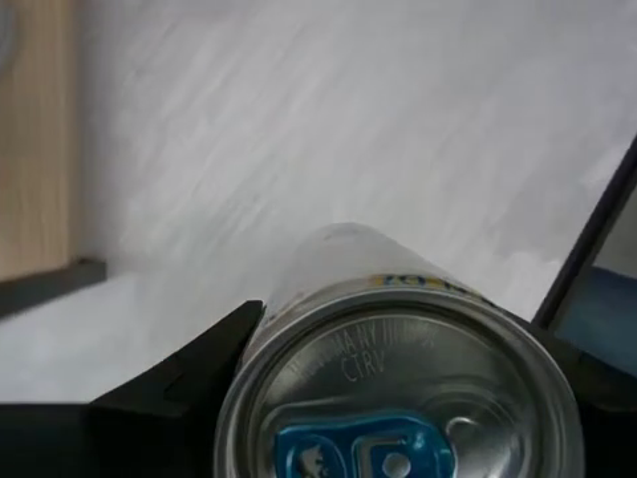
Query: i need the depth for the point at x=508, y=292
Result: 26.2 cm
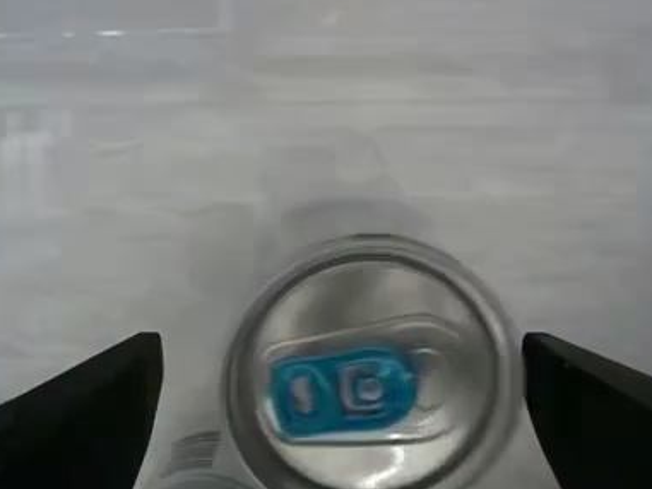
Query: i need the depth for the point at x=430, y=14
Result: 22.6 cm
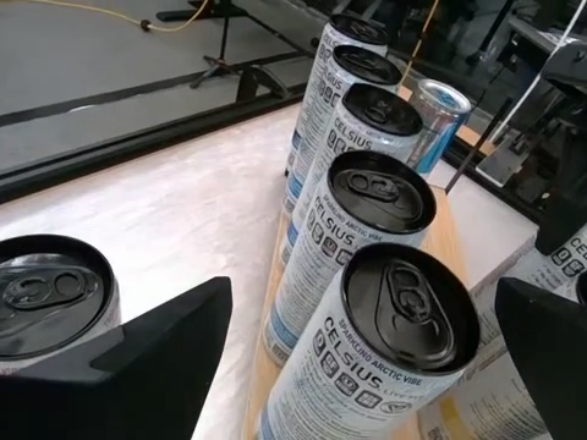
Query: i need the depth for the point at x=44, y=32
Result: 215.1 cm
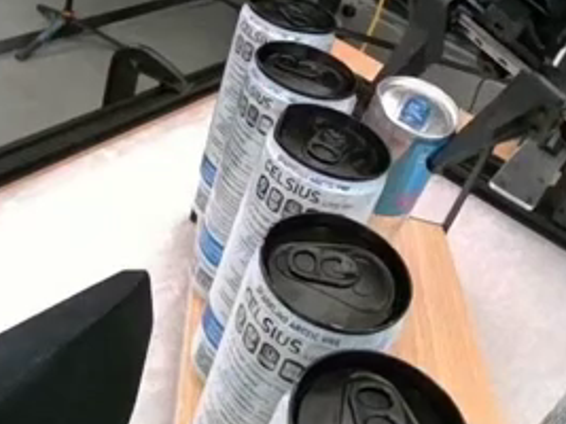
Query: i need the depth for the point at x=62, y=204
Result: 51.9 cm
